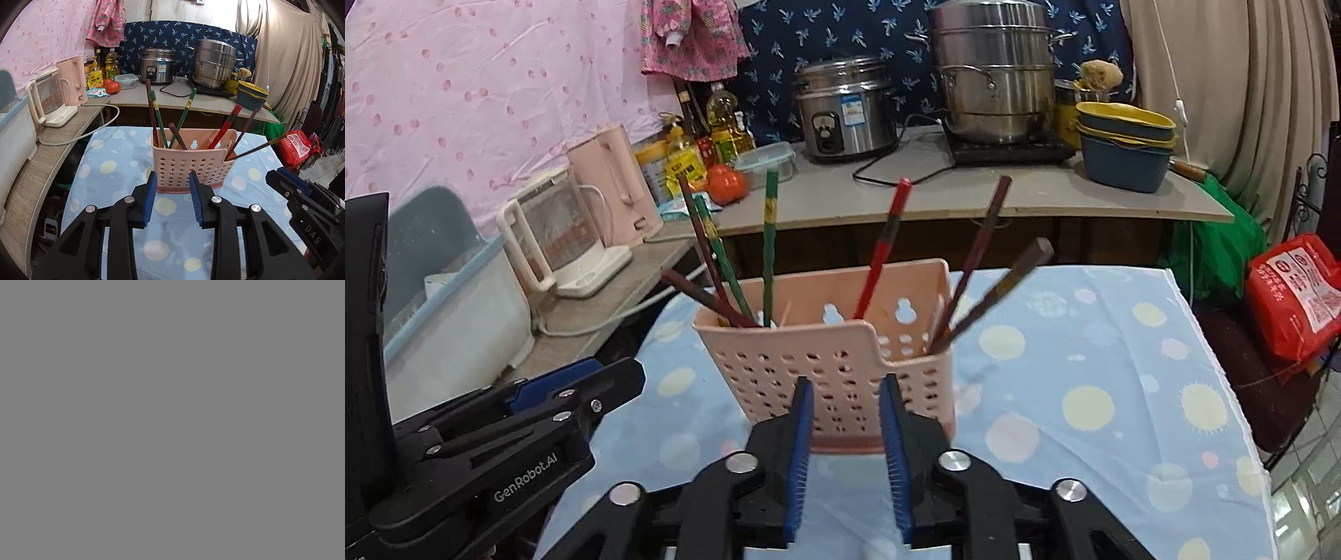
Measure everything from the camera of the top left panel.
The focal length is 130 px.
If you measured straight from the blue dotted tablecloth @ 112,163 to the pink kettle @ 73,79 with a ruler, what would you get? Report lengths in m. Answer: 0.419 m
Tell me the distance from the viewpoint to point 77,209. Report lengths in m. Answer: 0.226 m
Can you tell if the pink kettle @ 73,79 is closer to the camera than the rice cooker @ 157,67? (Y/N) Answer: Y
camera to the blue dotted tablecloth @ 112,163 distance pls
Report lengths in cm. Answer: 35.6 cm
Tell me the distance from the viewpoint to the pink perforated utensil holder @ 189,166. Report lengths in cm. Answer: 24.7 cm
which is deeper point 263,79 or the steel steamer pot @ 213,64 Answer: point 263,79
